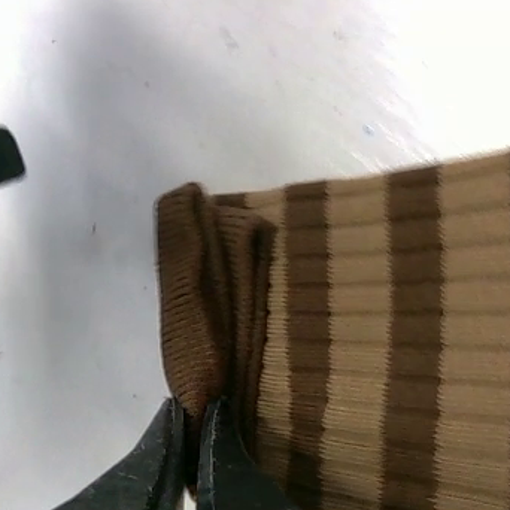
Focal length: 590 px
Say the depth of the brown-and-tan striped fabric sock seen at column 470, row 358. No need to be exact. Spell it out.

one hundred nine millimetres

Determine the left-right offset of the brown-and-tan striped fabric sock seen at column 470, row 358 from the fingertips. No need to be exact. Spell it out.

fifty-two millimetres to the right

